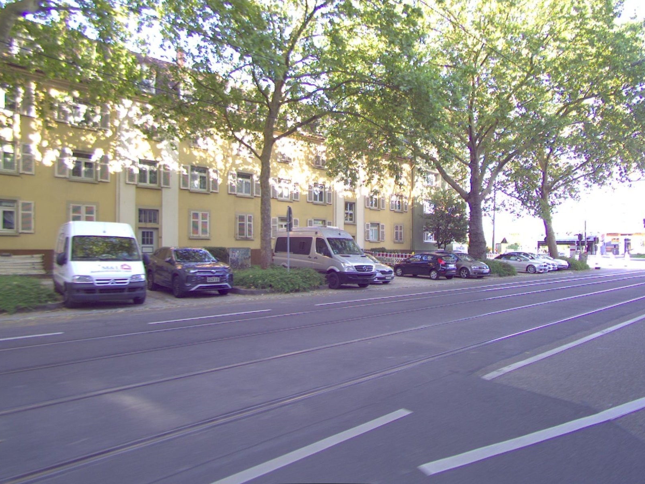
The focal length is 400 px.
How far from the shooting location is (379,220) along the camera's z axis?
125ft

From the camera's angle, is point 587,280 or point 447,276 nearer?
point 587,280

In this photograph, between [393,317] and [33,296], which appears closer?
[393,317]

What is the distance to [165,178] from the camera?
25.1 metres

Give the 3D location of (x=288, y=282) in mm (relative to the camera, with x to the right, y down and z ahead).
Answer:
(-1274, 1462, 14892)

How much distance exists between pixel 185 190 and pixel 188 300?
15687 mm

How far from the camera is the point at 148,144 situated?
24.6 meters

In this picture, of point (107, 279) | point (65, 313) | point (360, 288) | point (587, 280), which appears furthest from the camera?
point (587, 280)

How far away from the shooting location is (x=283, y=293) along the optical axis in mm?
13805

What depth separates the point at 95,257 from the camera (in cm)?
1081

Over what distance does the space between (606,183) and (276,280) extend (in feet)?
134

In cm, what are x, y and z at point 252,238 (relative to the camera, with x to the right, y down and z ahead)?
(-514, -24, 2918)

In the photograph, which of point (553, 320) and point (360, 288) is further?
point (360, 288)

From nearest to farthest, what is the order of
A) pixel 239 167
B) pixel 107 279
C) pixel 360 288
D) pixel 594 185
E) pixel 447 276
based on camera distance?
pixel 107 279
pixel 360 288
pixel 447 276
pixel 239 167
pixel 594 185

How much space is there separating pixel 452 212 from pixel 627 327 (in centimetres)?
3137

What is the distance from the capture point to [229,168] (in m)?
28.0

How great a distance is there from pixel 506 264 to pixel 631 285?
407 inches

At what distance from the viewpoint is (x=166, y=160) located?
989 inches

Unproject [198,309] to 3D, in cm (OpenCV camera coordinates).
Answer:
(-301, 158, 963)

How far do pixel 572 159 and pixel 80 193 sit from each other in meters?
37.9

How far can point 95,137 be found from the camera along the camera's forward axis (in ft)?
74.8

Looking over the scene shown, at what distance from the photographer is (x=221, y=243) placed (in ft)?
78.5

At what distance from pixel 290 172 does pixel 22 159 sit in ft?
55.3
